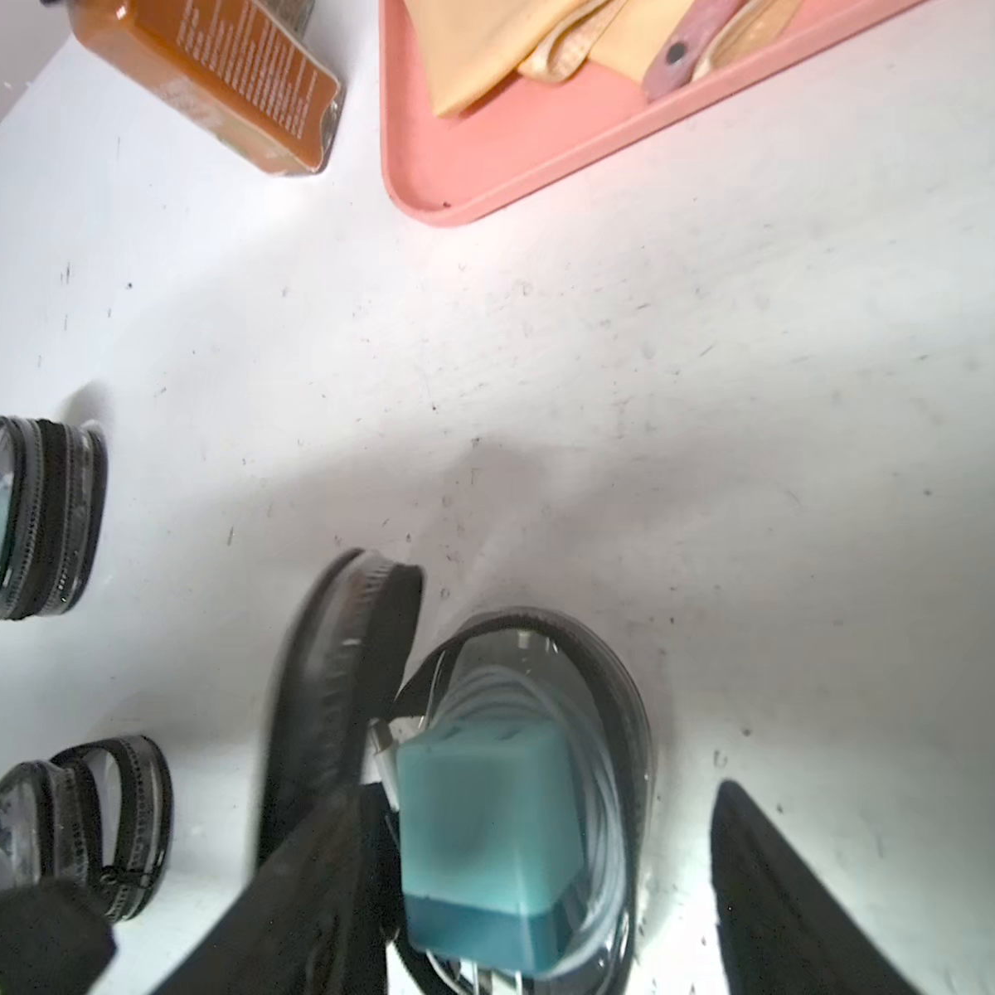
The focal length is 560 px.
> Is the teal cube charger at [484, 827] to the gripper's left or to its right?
I'm going with left.
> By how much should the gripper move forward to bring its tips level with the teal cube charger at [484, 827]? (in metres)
0.019 metres from the fingertips.
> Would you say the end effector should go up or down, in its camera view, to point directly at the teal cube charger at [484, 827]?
The gripper should go down.
